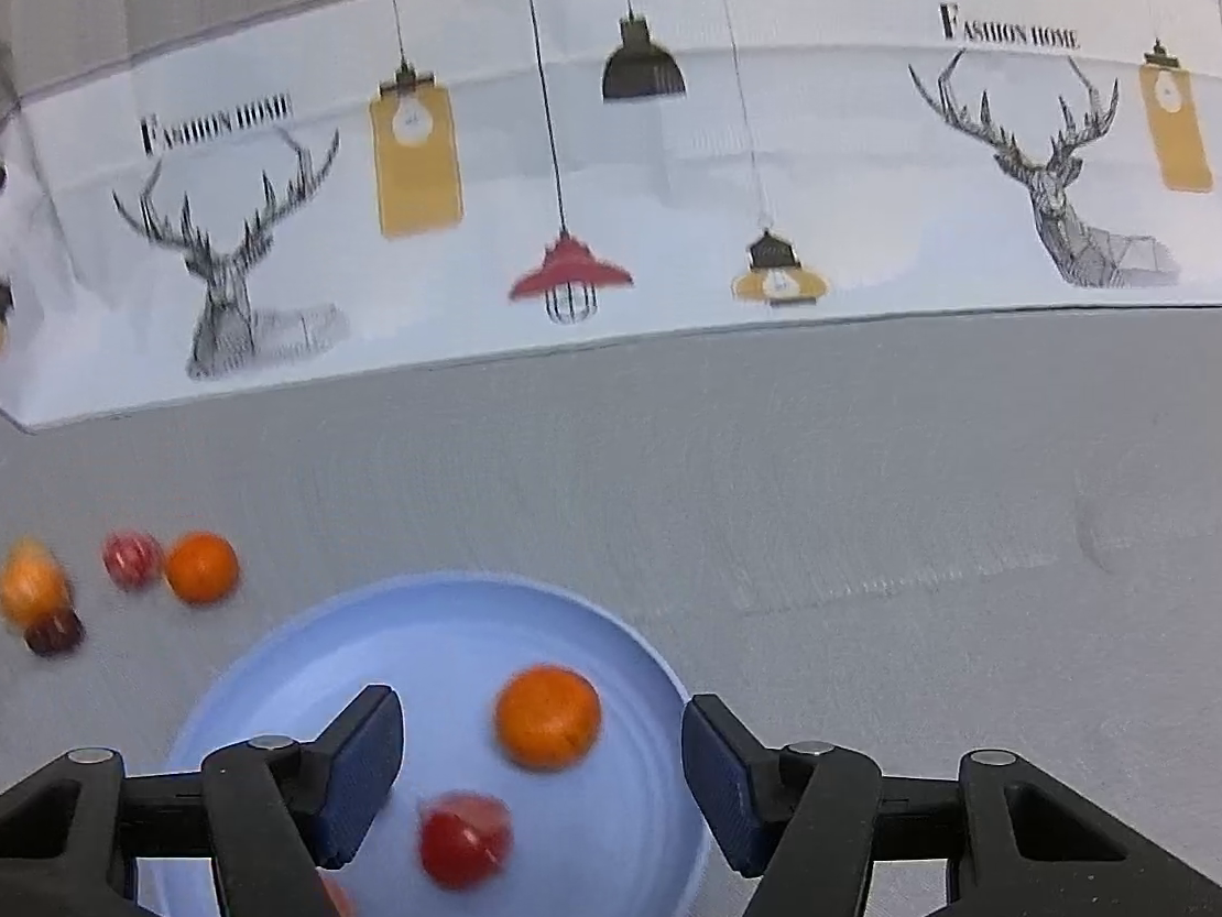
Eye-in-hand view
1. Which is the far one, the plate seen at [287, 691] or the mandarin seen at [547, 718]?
The plate
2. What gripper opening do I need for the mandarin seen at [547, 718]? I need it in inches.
About 1.5 inches
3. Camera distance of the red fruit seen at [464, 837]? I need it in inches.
About 10.0 inches
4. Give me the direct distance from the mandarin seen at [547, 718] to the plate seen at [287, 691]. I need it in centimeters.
About 11.5 centimeters
